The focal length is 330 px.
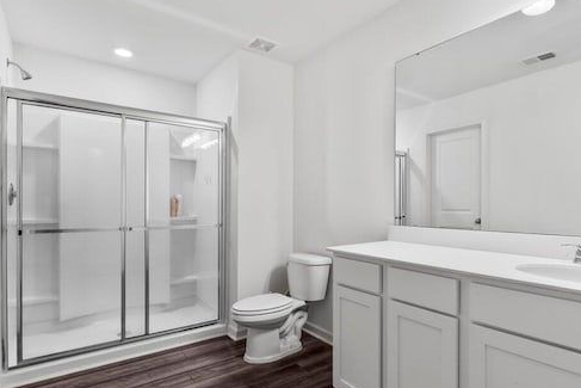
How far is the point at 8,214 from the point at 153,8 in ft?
5.38

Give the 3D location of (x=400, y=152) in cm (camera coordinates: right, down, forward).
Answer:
(73, -27, 214)

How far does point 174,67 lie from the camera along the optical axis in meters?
3.42

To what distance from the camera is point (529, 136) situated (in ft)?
4.98

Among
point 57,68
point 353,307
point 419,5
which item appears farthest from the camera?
point 57,68

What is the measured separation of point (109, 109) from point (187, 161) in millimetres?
708

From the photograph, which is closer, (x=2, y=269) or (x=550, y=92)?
(x=550, y=92)

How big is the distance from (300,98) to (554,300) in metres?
2.55

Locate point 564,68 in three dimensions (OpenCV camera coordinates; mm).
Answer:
(1238, -563, 1413)

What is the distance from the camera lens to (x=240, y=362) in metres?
2.34

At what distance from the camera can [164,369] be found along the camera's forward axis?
228 cm

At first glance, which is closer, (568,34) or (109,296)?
(568,34)

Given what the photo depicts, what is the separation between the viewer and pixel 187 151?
306 cm

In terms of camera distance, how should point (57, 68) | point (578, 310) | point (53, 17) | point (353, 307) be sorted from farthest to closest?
1. point (57, 68)
2. point (53, 17)
3. point (353, 307)
4. point (578, 310)

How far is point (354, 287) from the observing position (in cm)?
168

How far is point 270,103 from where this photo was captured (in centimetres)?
305

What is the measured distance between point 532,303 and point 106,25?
10.4ft

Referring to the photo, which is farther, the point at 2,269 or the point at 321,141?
the point at 321,141

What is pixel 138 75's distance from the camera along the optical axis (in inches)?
140

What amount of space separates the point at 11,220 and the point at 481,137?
2900 millimetres

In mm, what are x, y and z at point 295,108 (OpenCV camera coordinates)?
(59, -799, 3143)

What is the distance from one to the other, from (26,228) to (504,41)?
3091mm

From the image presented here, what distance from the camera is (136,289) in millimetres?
2782
